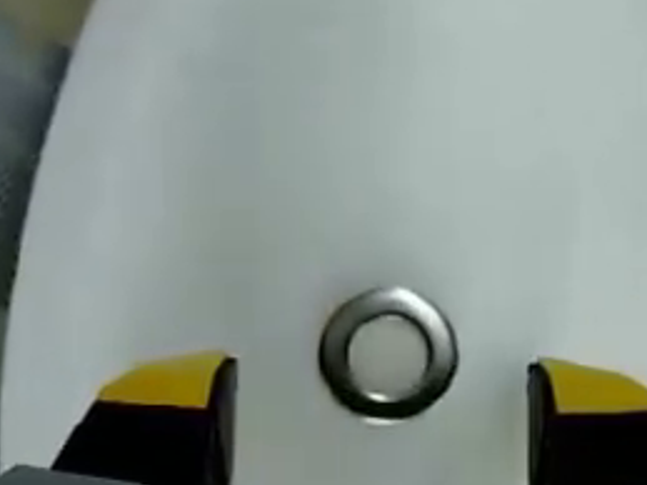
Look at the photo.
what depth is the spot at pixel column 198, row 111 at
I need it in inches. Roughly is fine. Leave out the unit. 6
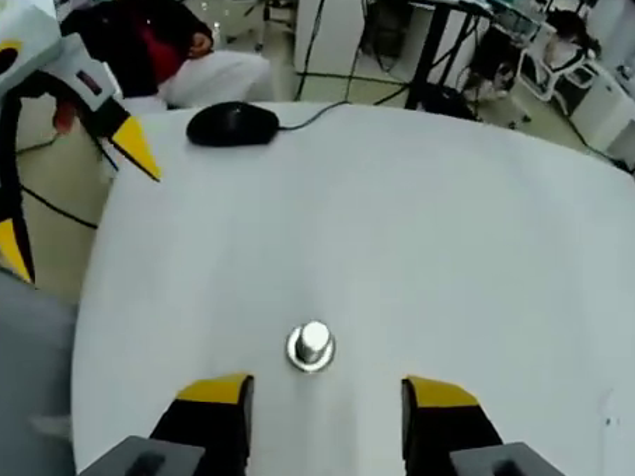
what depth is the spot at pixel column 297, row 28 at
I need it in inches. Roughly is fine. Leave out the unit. 59
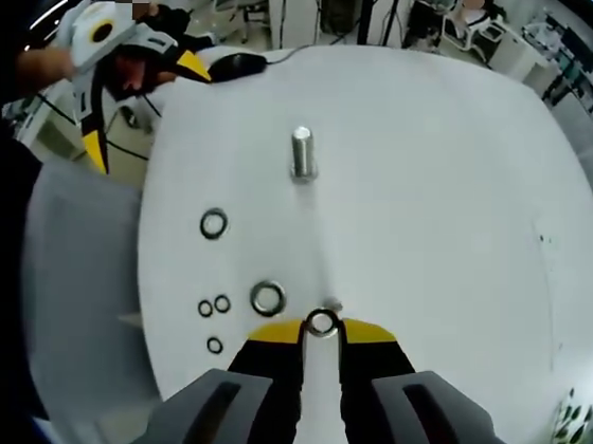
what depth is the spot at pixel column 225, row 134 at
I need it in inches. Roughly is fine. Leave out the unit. 11
